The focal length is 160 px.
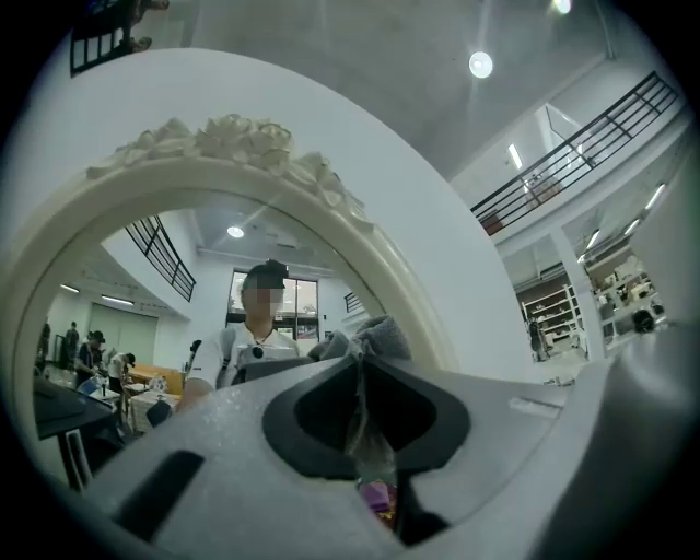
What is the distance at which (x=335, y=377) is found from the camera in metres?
0.081

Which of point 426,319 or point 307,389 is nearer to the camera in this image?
point 307,389

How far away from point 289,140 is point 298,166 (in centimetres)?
3.4

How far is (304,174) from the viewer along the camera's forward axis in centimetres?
14.4

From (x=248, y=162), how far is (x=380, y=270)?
16.7 cm

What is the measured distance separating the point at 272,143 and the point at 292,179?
44mm

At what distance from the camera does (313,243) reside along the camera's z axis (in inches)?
7.03

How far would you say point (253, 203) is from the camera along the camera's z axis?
0.148 meters

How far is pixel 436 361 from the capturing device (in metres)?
0.150

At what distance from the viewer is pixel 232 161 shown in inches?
4.50

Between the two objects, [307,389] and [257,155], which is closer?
[307,389]

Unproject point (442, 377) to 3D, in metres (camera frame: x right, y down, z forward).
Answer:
(0.044, 0.049, 0.068)

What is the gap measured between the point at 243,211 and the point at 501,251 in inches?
148.87

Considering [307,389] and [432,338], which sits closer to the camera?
[307,389]

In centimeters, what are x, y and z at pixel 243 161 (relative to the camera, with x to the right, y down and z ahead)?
(-10.3, -11.0, 11.9)

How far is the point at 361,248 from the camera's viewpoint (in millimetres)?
163

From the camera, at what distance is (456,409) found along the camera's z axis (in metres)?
0.046
